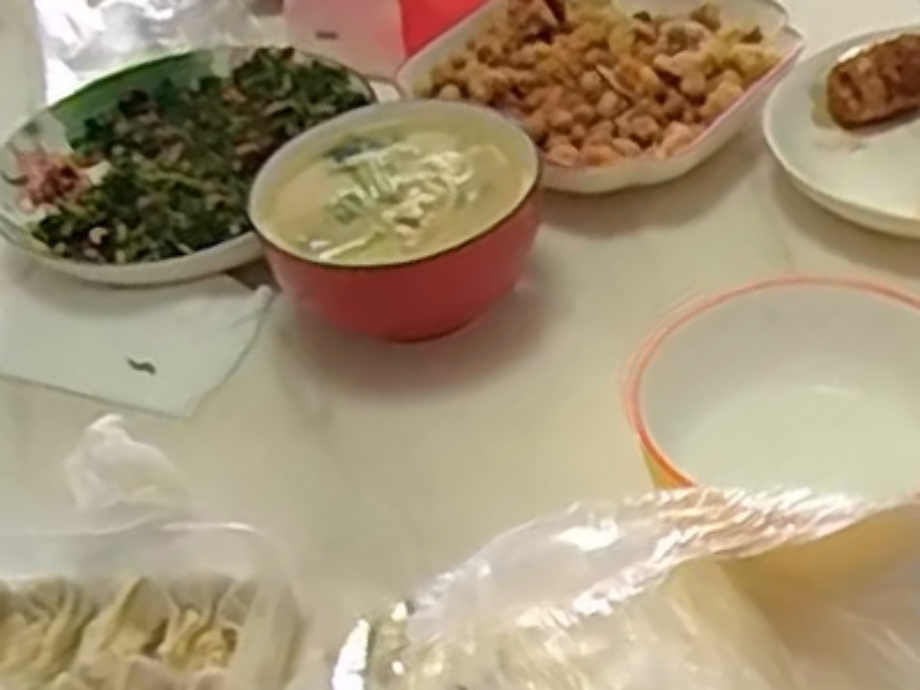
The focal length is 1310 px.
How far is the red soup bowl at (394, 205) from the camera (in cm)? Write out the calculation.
Edges: (249, 218), (539, 218)
Physical span ≈ 13.2 cm
Span in pixels = 539 − 249 = 290 px
Distance from the camera = focal length × physical span / span in pixels = 1310 × 13.2 / 290 = 59.6 cm
